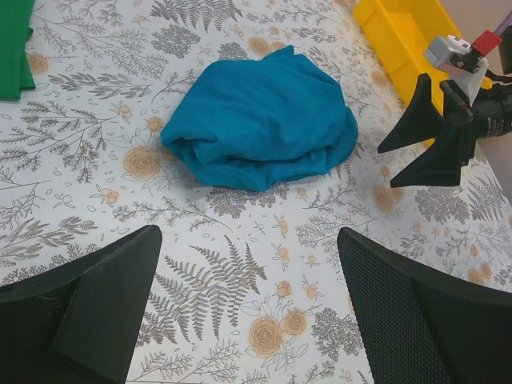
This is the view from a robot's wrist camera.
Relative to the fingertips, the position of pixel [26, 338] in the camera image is lower.
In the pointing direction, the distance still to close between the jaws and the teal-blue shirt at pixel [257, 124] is 21.1 centimetres.
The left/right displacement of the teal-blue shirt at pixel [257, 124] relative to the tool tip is 0.9 centimetres to the right.
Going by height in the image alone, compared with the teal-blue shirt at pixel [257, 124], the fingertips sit lower.
